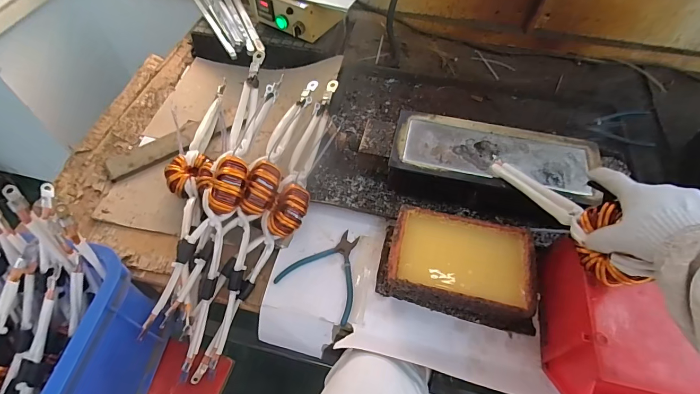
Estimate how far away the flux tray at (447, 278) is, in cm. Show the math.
Opposite edges: (380, 253), (537, 283)
Actual size across the line of sight: about 23.9 cm
Size in the image = sqrt((537 - 380)^2 + (283 - 253)^2) = 160 px
Focal length: about 360 px
Distance = focal length * actual size / size in the image = 360 * 23.9 / 160 = 53.8 cm
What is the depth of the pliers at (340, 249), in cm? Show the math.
Opposite edges: (274, 277), (347, 323)
Actual size across the line of sight: about 13.5 cm
Size in the image = sqrt((347 - 274)^2 + (323 - 277)^2) = 86 px
Distance = focal length * actual size / size in the image = 360 * 13.5 / 86 = 56.5 cm
